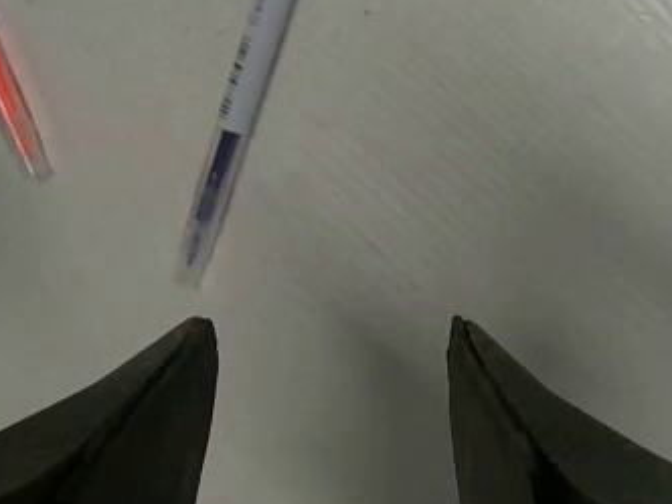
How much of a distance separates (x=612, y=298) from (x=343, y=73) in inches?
3.71

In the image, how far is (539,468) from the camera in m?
0.08

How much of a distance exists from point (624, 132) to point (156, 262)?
0.480ft

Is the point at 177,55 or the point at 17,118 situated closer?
the point at 177,55

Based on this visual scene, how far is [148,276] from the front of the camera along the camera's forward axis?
0.846ft

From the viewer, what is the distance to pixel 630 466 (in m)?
0.08

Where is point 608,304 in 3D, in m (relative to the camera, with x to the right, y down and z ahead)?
(0.071, 0.014, 0.203)

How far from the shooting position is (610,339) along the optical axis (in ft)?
0.67

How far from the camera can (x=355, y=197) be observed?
8.85 inches

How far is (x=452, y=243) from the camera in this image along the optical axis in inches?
8.52

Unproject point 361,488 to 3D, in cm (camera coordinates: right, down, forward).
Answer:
(0.8, 7.2, 24.3)

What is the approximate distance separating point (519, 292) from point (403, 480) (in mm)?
69

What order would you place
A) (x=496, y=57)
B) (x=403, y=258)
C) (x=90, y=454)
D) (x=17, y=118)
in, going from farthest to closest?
(x=17, y=118), (x=403, y=258), (x=496, y=57), (x=90, y=454)

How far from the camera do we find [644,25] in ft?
0.61

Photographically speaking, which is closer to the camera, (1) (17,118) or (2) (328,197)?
(2) (328,197)

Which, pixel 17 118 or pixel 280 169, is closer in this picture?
pixel 280 169

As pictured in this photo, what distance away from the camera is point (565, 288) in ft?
0.68

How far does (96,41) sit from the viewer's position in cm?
24.8

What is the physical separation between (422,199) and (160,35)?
94mm

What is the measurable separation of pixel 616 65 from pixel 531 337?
0.07m

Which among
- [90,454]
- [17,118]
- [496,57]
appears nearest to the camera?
[90,454]

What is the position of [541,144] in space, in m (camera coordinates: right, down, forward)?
(0.053, -0.028, 0.202)

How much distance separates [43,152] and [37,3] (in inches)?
1.87
